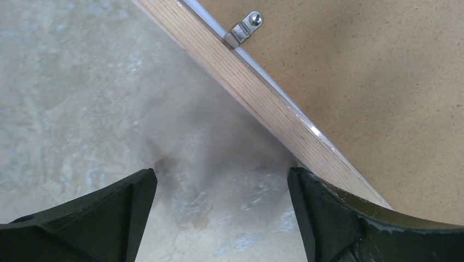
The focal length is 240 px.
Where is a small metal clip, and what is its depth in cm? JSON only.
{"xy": [247, 27], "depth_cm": 12.2}
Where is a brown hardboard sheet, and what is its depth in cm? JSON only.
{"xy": [361, 57], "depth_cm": 12.7}
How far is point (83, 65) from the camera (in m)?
0.134
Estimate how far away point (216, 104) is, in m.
0.139
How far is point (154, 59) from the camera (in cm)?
13.2
